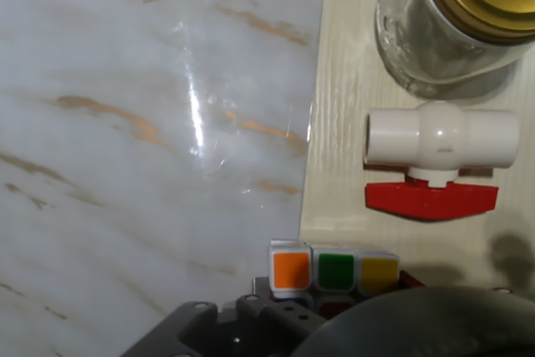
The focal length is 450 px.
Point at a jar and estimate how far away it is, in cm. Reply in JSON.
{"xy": [449, 38], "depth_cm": 21.1}
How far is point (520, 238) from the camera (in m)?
0.28
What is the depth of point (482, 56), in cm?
21.5
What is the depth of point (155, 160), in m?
0.41
